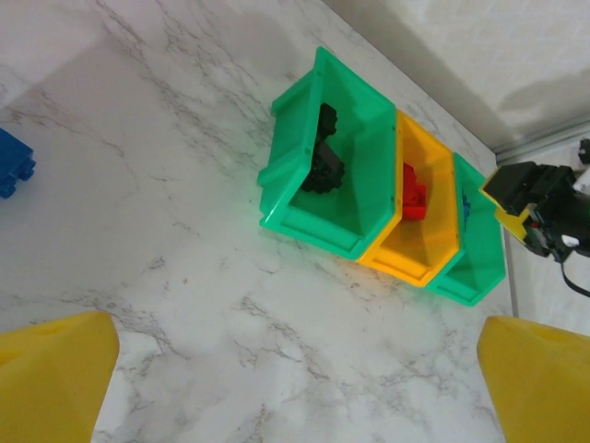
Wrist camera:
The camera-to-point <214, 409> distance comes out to 11.2 inches.
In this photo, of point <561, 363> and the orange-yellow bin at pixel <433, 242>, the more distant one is the orange-yellow bin at pixel <433, 242>.
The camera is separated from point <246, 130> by 14.6 inches.
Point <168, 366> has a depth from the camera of 10.6 inches.
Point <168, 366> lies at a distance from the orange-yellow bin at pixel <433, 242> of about 13.1 inches.
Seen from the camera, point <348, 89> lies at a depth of 15.4 inches.
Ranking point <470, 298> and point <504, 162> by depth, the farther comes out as point <504, 162>.
